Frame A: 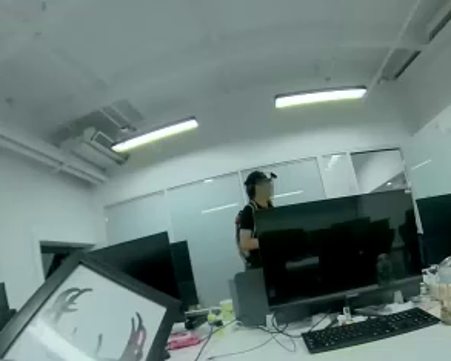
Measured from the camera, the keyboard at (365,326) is 0.54 m away.
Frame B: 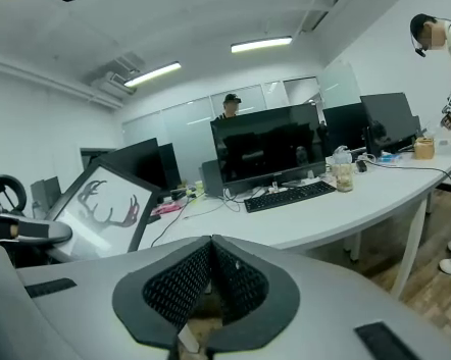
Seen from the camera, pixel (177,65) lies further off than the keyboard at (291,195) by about 1.53 m.
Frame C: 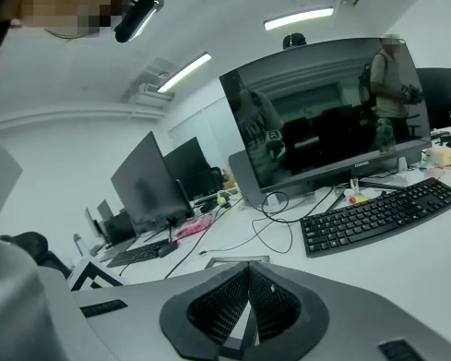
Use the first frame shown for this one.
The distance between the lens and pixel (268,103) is 3.69 m.
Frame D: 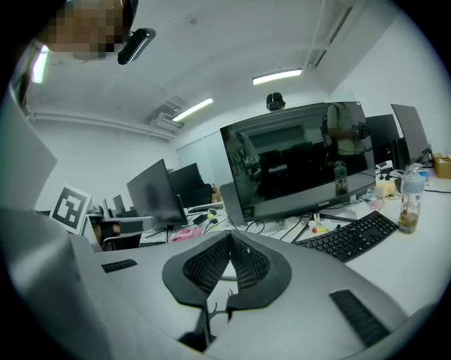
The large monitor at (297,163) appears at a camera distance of 0.31 m.
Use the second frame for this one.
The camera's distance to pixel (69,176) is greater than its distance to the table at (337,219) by 1.51 m.
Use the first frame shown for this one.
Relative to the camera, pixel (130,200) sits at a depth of 3.65 m.
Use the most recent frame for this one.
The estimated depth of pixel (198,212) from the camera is 1.05 m.
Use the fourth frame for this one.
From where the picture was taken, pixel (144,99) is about 1.88 m away.
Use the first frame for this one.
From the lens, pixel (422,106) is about 2.95 m away.
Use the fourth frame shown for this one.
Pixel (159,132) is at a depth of 2.65 m.
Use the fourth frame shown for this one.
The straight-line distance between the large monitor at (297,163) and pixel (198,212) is 1.00 m.
